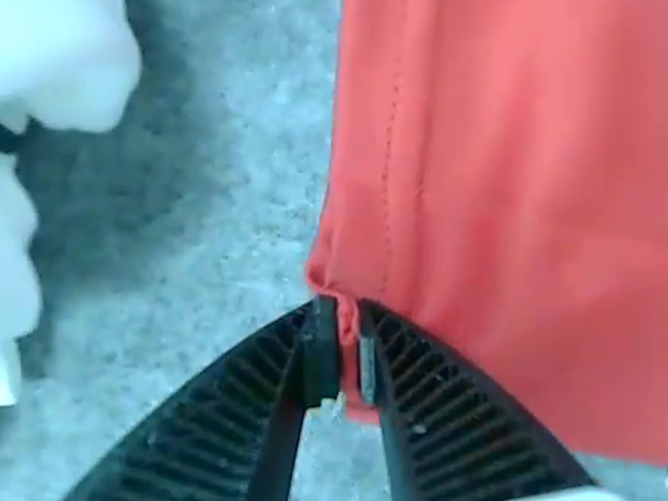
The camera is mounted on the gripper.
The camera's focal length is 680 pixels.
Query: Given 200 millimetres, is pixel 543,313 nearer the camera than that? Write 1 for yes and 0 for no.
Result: 1
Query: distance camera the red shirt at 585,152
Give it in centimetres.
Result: Around 11.7 centimetres.
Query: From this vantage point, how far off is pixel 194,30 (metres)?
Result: 0.125 metres or so.
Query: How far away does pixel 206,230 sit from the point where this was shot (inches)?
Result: 5.4 inches.
